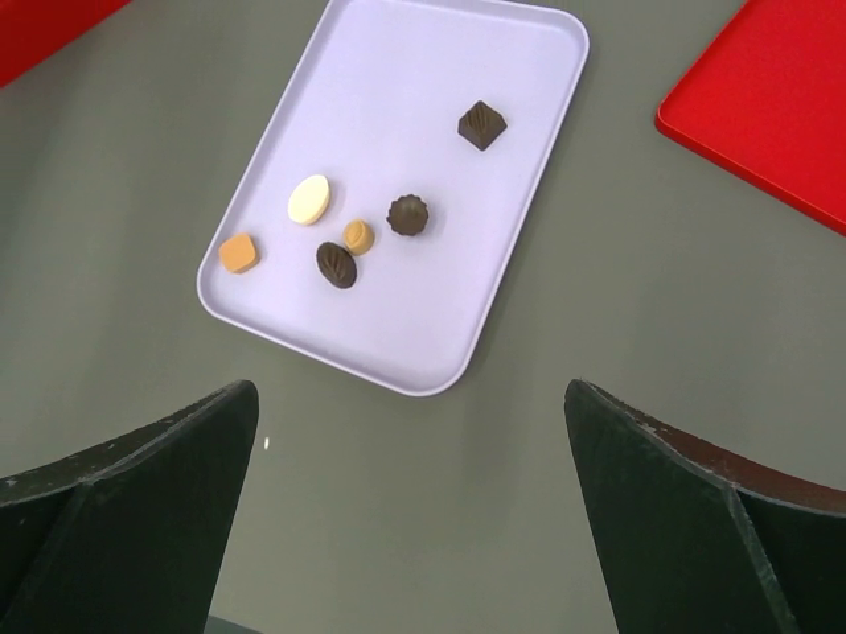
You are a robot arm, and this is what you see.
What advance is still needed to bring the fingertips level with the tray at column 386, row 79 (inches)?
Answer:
For the fingertips to be even with the tray at column 386, row 79, the arm must advance 13.2 inches.
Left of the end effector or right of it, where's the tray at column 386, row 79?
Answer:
In this image, the tray at column 386, row 79 sits on the gripper's left.
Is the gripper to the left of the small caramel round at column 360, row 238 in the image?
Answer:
no
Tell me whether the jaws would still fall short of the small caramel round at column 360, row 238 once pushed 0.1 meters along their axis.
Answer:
yes
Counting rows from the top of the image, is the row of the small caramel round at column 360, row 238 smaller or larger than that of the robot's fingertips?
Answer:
The row number is smaller for the small caramel round at column 360, row 238.
